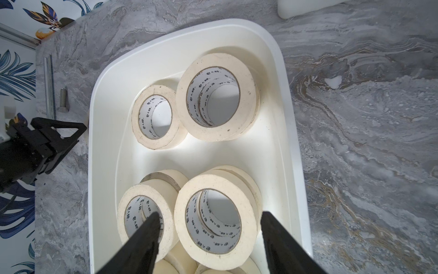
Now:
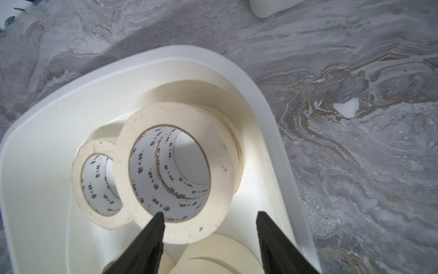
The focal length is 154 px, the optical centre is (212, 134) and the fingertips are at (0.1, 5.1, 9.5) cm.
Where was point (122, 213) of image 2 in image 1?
[166, 137]
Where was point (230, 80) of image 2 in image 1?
[265, 40]
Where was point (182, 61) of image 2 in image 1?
[235, 29]
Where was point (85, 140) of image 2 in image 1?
[148, 86]
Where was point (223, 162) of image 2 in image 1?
[249, 89]
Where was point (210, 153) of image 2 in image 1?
[242, 83]
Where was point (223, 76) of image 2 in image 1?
[261, 38]
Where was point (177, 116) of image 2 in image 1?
[225, 61]
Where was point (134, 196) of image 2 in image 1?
[187, 110]
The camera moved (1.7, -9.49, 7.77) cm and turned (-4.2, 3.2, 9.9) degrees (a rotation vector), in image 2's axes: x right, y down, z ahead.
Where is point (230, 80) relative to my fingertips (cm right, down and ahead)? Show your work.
Same point in image 1: (265, 40)
Lens distortion: small, but non-square pixels can throw off triangulation
Estimated depth ≈ 9.7 cm
Right of the camera ≈ 1.2 cm
Down from the camera ≈ -3.2 cm
Offset = (right, down, depth) − fingertips = (1.2, -3.2, 9.7) − (0.1, 5.1, 9.5) = (1.1, -8.3, 0.2) cm
Is that point where the fingertips would close? no
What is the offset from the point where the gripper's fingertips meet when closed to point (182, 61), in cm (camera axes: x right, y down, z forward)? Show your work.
Same point in image 1: (235, 29)
Lens distortion: small, but non-square pixels can throw off triangulation
Estimated depth ≈ 10.9 cm
Right of the camera ≈ -2.1 cm
Down from the camera ≈ -4.8 cm
Offset = (right, down, depth) − fingertips = (-2.1, -4.8, 10.9) − (0.1, 5.1, 9.5) = (-2.2, -9.9, 1.4) cm
Is that point where the fingertips would close? no
